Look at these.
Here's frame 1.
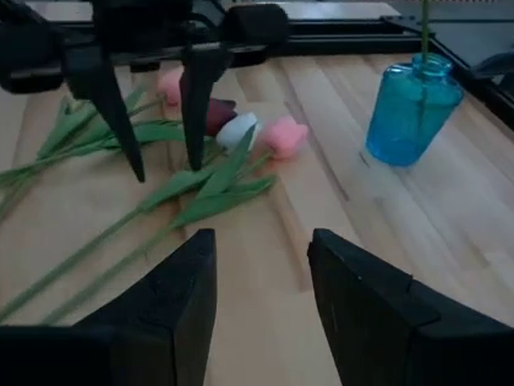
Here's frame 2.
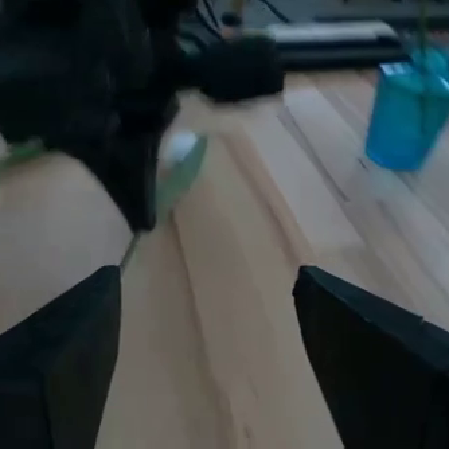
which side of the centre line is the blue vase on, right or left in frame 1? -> right
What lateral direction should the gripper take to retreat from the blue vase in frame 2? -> left
